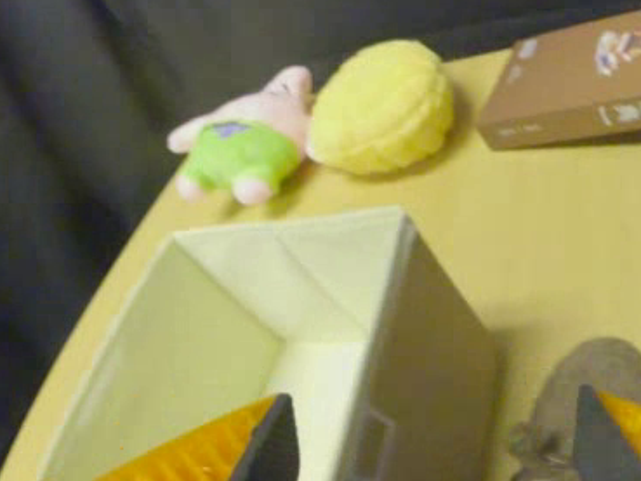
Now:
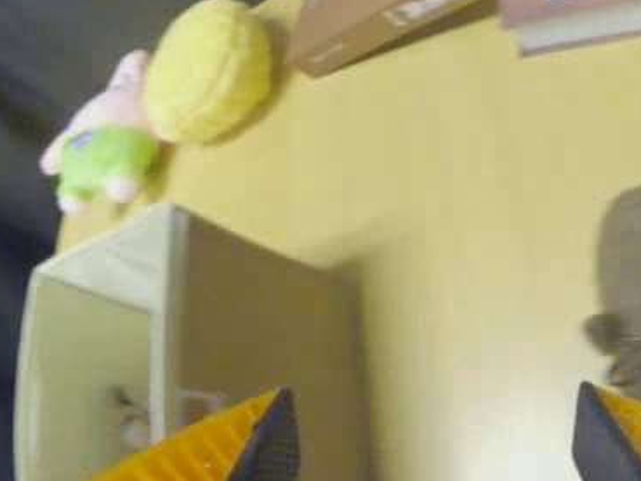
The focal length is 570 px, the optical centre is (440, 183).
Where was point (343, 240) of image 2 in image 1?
[500, 308]
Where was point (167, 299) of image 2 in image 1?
[381, 310]
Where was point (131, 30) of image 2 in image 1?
[291, 46]
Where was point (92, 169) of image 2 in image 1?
[229, 161]
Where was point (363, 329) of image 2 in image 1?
[498, 401]
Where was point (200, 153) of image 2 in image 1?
[344, 185]
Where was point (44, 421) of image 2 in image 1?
[101, 395]
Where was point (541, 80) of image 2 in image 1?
out of view
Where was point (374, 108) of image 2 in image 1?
[558, 192]
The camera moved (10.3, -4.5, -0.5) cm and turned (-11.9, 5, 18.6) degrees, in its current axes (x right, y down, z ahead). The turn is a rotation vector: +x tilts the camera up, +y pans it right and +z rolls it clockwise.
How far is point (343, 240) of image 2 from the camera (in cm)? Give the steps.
Match in image 1: (500, 308)
Lens distortion: too large to triangulate
Depth ≈ 45.3 cm
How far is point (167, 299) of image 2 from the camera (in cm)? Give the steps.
Match in image 1: (381, 310)
Lens distortion: too large to triangulate
Depth ≈ 26.3 cm
